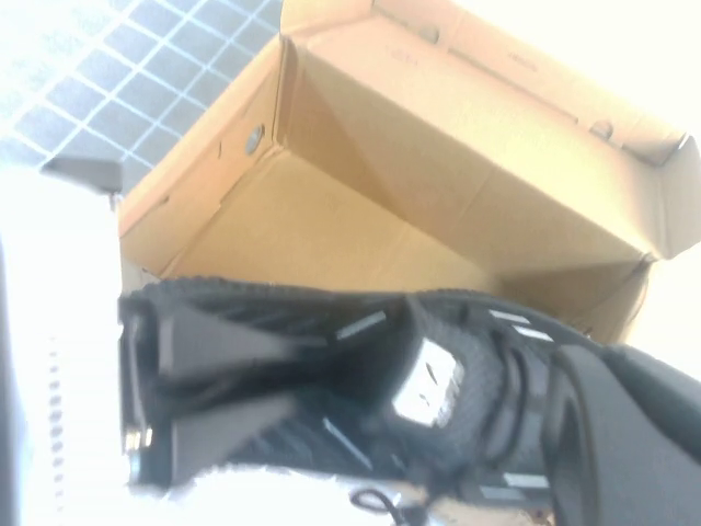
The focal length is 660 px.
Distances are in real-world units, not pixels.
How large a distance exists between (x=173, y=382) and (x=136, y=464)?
0.084ft

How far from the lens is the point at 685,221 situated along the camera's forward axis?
0.48m

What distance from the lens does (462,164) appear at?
49.1cm

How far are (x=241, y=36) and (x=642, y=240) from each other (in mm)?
427

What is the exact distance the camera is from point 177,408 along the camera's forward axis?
198 millimetres

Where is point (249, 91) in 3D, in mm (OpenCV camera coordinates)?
(-67, -132, 485)

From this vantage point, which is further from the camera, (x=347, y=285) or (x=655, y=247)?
(x=347, y=285)

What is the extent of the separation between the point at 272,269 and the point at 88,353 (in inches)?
14.94

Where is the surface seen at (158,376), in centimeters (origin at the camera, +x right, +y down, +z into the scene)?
(-5.3, 3.1, 19.3)

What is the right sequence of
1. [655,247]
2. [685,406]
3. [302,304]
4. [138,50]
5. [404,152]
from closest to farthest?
[685,406] → [302,304] → [655,247] → [404,152] → [138,50]

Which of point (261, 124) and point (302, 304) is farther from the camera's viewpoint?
point (261, 124)

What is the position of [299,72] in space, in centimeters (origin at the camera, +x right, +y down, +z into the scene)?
(-3.2, -15.5, 51.7)

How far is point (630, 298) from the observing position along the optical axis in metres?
0.46

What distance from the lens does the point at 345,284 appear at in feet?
1.81

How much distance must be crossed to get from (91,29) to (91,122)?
0.11 m

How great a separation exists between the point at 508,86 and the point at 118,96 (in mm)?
363

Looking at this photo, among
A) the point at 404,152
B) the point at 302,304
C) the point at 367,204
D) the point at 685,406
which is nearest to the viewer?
the point at 685,406

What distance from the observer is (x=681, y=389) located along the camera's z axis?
9.0 cm

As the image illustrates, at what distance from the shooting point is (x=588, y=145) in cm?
59.1

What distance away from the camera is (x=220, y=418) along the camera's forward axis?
0.21m

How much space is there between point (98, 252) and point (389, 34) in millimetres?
519

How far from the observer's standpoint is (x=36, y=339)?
6.43 inches

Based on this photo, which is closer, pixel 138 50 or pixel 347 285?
pixel 347 285
